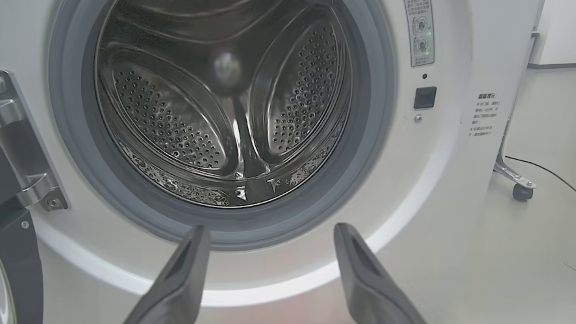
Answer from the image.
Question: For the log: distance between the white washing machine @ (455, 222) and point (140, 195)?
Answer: About 14.2 in.

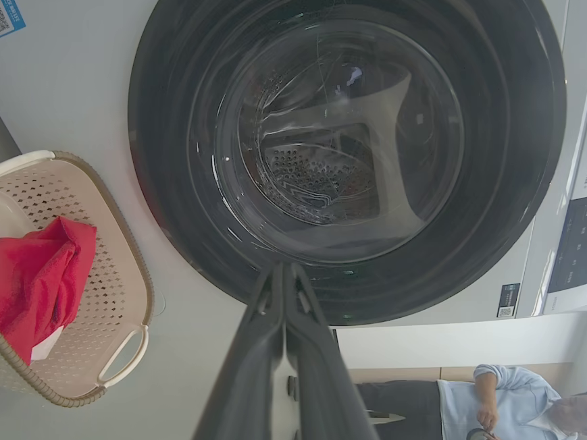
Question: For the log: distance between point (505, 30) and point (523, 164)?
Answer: About 4.7 in.

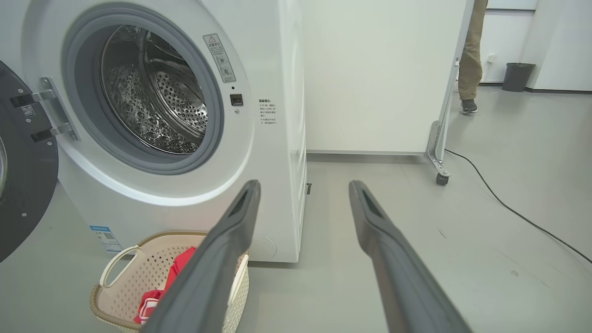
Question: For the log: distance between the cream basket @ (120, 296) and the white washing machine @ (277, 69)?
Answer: About 21.3 in.

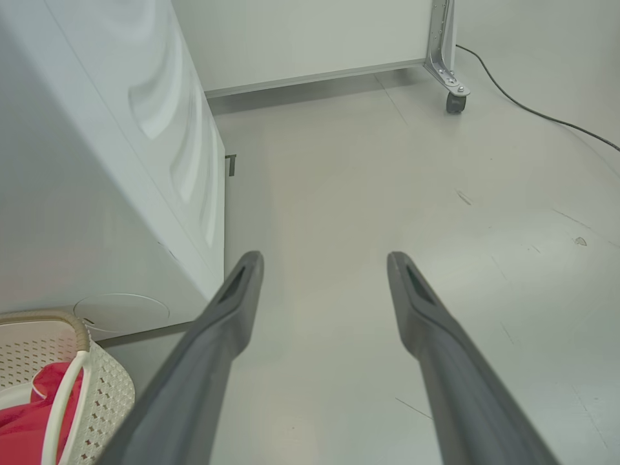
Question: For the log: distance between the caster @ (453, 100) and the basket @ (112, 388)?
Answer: About 32.8 in.

